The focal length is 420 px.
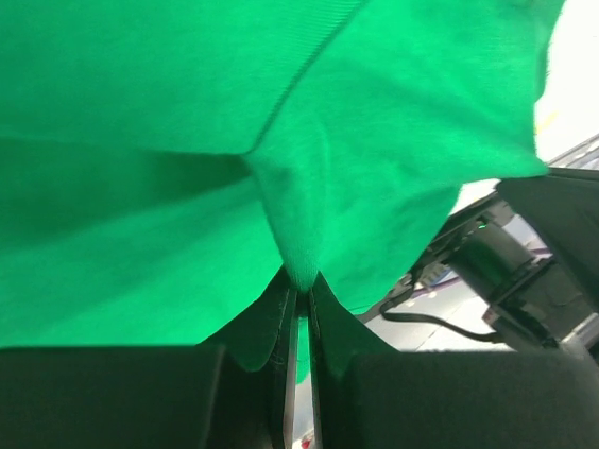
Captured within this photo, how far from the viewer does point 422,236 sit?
0.934 ft

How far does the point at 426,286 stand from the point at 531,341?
0.135 metres

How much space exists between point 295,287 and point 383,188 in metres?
0.118

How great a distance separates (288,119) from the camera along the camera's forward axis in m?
0.150

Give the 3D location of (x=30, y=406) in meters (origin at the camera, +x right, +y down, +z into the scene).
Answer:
(-0.020, 0.014, 0.032)

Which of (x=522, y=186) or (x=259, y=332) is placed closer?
(x=259, y=332)

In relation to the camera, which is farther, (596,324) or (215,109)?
(596,324)

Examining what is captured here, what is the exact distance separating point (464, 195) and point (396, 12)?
234 millimetres

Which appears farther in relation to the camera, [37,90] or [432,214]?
[432,214]

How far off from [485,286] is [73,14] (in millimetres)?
368

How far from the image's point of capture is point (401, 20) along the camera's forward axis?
0.158 metres

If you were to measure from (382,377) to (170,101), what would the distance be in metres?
0.112

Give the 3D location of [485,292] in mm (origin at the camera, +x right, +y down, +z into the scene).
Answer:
(168, 61, 373)

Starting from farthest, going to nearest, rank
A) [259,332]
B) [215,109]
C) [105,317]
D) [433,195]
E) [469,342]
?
[469,342] > [433,195] > [105,317] > [215,109] > [259,332]

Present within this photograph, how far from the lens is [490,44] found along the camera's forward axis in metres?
0.183

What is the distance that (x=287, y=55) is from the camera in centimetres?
13.6

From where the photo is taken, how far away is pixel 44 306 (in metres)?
0.154

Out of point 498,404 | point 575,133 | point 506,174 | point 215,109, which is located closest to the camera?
point 498,404

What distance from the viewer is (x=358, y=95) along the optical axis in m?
0.165

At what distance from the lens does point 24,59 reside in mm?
97

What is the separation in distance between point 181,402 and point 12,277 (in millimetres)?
137

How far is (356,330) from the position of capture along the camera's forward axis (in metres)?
0.086

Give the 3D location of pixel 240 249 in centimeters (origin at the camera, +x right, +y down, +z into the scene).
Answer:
(-2.9, 1.2, 20.3)
